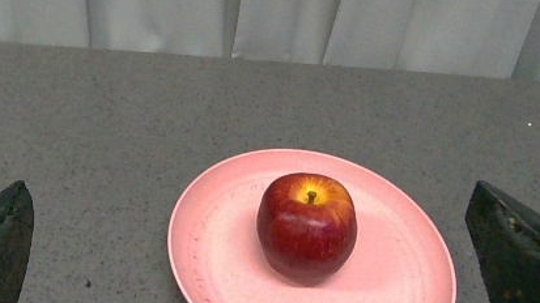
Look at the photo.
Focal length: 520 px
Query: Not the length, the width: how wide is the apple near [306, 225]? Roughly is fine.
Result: ~7 cm
